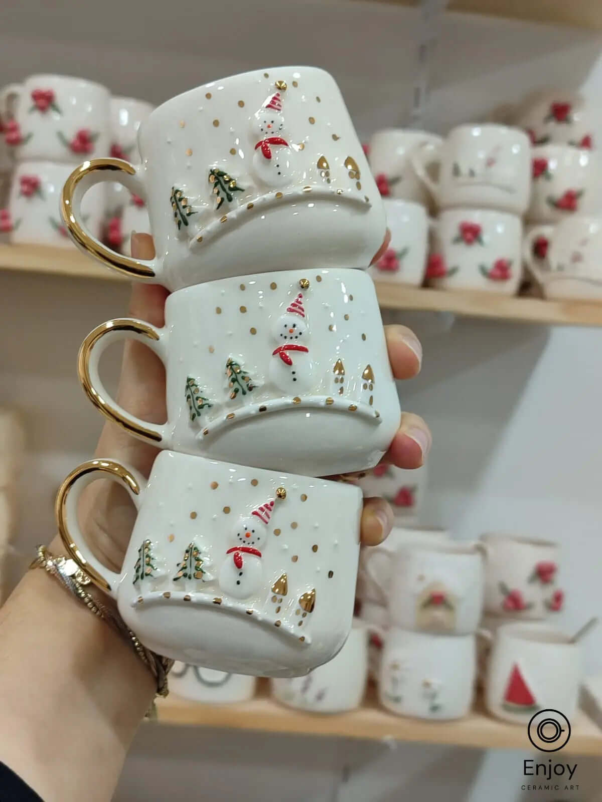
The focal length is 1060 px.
[request] Which of the gold bracelet strand at pixel column 104, row 613 and the stack of three mugs at pixel column 245, row 375 is the camera farther from?
[reply] the gold bracelet strand
[request] Which of point column 296, row 533 and point column 465, row 637 is the camera farther from?
[reply] point column 465, row 637
[request] How much is the distance from the white ceramic mug at pixel column 246, row 182 to the gold mug handle at pixel column 70, row 514?
[reply] about 12.1 cm
[request] What depth would a depth sensor at the camera report for the white ceramic mug at pixel column 246, row 182?
[reply] about 31.4 cm
